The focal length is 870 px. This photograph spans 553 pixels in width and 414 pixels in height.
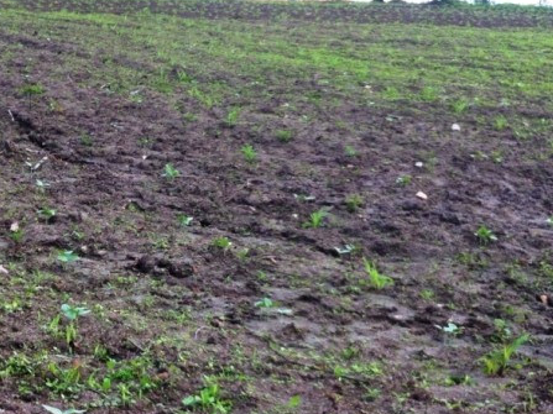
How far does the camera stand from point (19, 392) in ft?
9.56

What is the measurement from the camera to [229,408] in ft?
9.85

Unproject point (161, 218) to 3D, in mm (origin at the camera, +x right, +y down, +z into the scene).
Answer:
(-673, 66, 5079)

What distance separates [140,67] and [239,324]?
19.8 feet

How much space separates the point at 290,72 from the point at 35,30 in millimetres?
3499

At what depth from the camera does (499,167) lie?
22.0 feet

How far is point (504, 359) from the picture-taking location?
3.59m

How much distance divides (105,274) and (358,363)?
1.32 m

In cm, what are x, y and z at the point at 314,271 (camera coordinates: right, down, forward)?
(19, 33, 450)

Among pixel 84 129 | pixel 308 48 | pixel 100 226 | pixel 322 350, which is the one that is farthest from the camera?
pixel 308 48

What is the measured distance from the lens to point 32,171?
5.61 meters

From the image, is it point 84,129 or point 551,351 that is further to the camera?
point 84,129

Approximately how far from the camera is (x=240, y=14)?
17247mm

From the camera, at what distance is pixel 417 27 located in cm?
1642

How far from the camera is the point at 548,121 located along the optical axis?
835 cm

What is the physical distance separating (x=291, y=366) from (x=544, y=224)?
2.79 m

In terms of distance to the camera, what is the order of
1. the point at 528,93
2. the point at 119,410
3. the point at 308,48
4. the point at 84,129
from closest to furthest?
1. the point at 119,410
2. the point at 84,129
3. the point at 528,93
4. the point at 308,48

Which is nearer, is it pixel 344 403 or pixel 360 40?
pixel 344 403

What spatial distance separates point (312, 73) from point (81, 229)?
19.1ft

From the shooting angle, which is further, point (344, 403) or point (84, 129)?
point (84, 129)

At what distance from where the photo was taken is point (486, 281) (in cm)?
459

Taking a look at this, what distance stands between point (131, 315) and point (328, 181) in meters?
2.61

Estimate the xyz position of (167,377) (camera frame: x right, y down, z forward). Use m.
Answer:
(-0.39, 0.62, 3.15)
